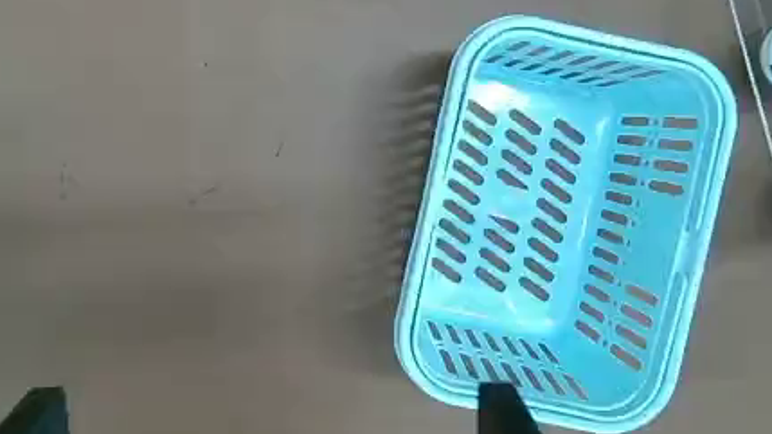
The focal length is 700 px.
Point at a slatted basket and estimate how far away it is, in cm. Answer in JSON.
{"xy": [565, 224], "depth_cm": 62.6}
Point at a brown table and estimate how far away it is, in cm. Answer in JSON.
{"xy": [155, 123], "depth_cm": 61.7}
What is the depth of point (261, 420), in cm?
63.1
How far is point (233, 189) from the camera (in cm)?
62.1
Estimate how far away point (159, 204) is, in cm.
62.1
